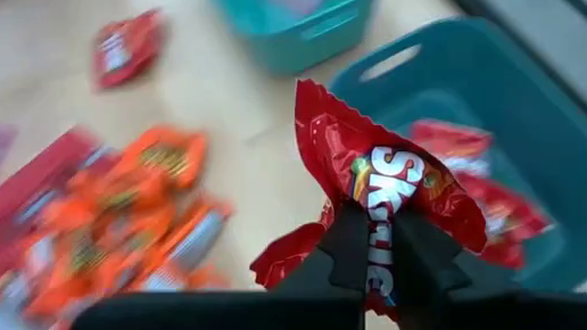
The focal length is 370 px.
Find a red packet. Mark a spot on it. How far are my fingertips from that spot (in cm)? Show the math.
Where the fingertips would meet: pixel (378, 212), depth: about 10.9 cm
Red packet: pixel (129, 43), depth: about 34.9 cm
Ahead = object depth - fingertip depth = 34.9 - 10.9 = 24.0 cm
Right of the fingertips: about -21.5 cm
Down from the fingertips: about -12.0 cm
Distance = sqrt(ahead^2 + right^2 + down^2) = sqrt(24.0^2 + (-21.5)^2 + (-12.0)^2) = 34.4 cm
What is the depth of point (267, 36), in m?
0.278
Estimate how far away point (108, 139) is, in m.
0.327
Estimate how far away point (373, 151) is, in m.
0.102
